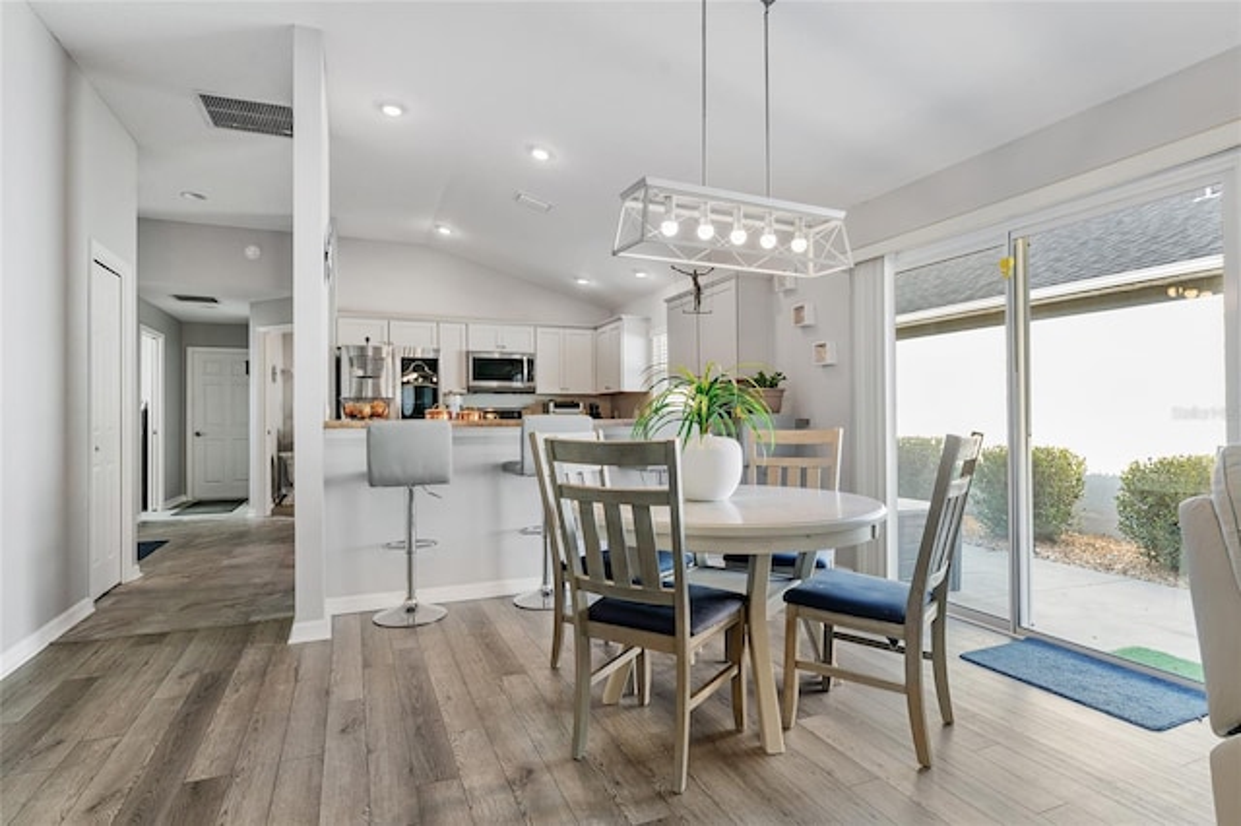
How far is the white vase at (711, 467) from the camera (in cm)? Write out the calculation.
Endpoints: (711, 434), (711, 502)
True size: about 24.6 cm
Size in pixels = 502 - 434 = 68 px
Focal length: about 660 px
Depth = focal length * true size / size in pixels = 660 * 24.6 / 68 = 238.8 cm
